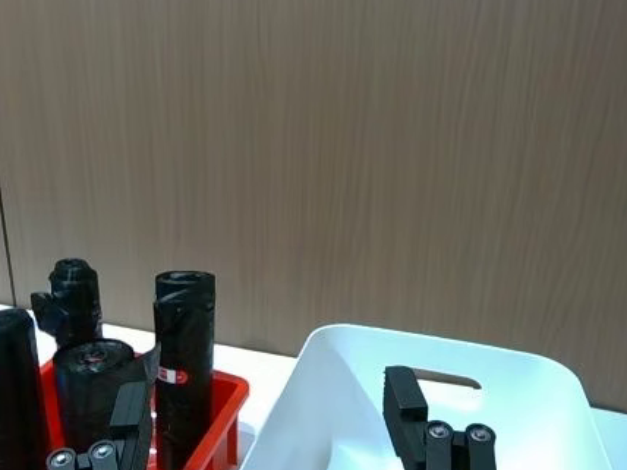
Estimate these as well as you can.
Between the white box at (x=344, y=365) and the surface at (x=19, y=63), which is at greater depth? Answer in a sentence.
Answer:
In this photo, of the white box at (x=344, y=365) and the surface at (x=19, y=63), the more distant one is the surface at (x=19, y=63).
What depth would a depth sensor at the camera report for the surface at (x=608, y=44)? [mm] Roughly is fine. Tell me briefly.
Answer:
The depth of the surface at (x=608, y=44) is 485 millimeters.
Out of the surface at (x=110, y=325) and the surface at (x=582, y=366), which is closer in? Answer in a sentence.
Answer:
Of the surface at (x=582, y=366) and the surface at (x=110, y=325), the one nearer the lens is the surface at (x=582, y=366).
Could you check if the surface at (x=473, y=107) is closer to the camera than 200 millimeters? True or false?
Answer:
false
